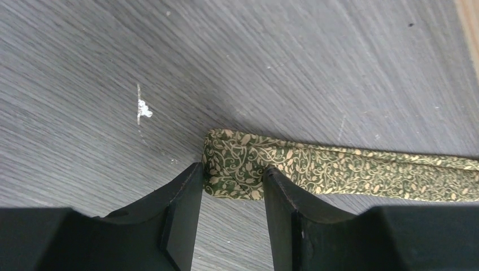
Is 50 mm more than the distance from the fingertips to the patterned fabric seen at x=328, y=169?
no
